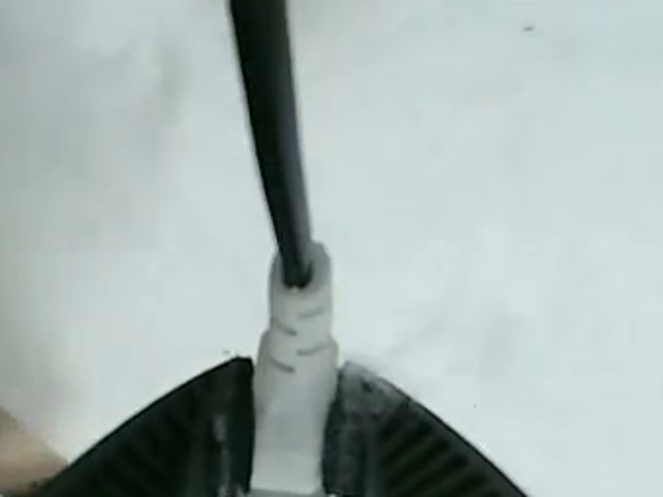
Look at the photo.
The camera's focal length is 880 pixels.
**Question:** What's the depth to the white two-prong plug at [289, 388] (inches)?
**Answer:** ~4.8 inches

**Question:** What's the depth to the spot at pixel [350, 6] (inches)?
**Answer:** ~6.5 inches

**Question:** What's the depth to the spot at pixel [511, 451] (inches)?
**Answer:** ~8.4 inches

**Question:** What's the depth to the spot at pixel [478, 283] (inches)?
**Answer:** ~7.6 inches

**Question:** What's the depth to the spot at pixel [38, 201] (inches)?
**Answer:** ~7.4 inches

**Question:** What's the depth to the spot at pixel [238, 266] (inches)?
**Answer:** ~7.6 inches

